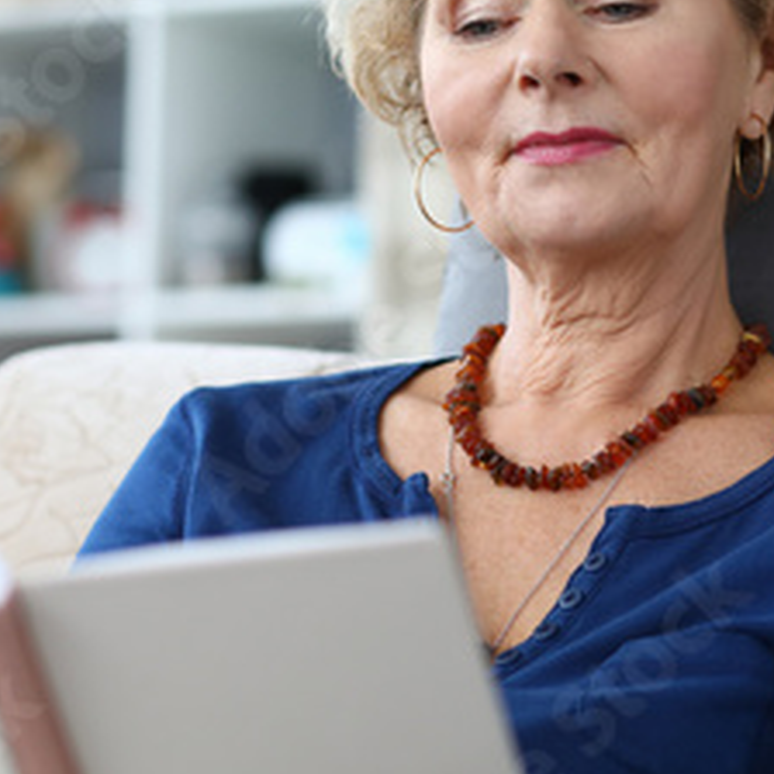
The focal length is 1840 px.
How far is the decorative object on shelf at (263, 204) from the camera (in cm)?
328.3
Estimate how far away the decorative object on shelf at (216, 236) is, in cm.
323.8
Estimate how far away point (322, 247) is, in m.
3.170
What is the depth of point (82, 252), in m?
3.367
